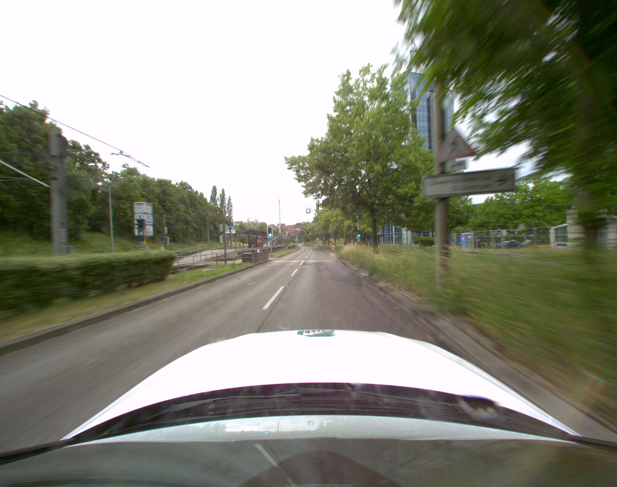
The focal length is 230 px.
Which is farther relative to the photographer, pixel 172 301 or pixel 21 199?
pixel 21 199

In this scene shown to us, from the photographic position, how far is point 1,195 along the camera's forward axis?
2319cm

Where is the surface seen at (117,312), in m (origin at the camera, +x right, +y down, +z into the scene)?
(-4.46, 1.58, 5.27)

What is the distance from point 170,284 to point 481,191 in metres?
10.0

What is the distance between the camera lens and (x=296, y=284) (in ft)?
29.8

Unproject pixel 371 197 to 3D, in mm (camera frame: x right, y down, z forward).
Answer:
(3574, -2665, 13938)

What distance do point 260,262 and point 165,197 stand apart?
4877 centimetres

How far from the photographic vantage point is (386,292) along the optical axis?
6787 mm

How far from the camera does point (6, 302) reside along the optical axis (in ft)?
15.9

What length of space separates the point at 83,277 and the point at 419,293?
8996 mm

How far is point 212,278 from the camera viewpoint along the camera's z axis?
10.3 meters

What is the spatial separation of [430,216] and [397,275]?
6.03m

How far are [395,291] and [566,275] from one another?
3.97 metres

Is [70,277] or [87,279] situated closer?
[70,277]

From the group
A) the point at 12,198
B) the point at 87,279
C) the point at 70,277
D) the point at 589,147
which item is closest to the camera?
the point at 589,147

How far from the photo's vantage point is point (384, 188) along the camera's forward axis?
1288cm

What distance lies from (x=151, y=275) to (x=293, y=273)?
6399mm

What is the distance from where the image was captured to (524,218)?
110 feet

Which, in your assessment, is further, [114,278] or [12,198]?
[12,198]

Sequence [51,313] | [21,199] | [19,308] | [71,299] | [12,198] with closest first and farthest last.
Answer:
[51,313] < [19,308] < [71,299] < [12,198] < [21,199]

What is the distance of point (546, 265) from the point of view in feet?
8.97

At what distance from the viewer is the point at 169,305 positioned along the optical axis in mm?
6183

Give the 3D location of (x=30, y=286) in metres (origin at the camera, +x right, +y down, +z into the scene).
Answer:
(-6.42, 0.99, 5.25)
